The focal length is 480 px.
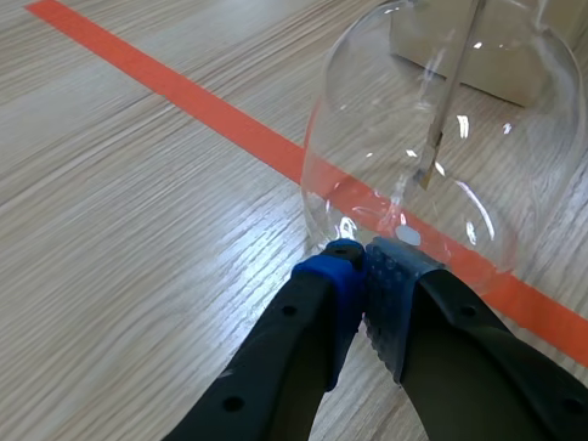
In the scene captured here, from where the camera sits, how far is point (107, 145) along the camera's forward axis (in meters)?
0.24

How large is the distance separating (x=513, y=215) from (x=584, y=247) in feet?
0.11

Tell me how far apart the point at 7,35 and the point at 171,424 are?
270 millimetres

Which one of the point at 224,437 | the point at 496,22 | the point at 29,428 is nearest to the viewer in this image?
the point at 224,437

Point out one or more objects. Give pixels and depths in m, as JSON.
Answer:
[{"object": "thin metal rod", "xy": [452, 73], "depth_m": 0.132}]

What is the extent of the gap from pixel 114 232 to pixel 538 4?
17.5 centimetres

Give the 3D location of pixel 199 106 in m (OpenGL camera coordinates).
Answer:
(-0.050, 0.061, -0.262)

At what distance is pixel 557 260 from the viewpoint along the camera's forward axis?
19.6cm

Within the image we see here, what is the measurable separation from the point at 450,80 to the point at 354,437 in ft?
0.38

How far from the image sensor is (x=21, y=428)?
0.16 metres

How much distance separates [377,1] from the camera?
13.18 inches

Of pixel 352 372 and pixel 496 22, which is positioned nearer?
pixel 496 22

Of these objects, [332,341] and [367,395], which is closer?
[332,341]

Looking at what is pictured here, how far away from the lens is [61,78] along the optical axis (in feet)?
0.92

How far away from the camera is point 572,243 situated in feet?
0.66

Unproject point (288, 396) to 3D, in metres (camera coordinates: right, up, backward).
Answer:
(-0.001, -0.032, -0.085)

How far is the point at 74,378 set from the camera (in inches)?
6.62

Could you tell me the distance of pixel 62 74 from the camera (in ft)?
0.92
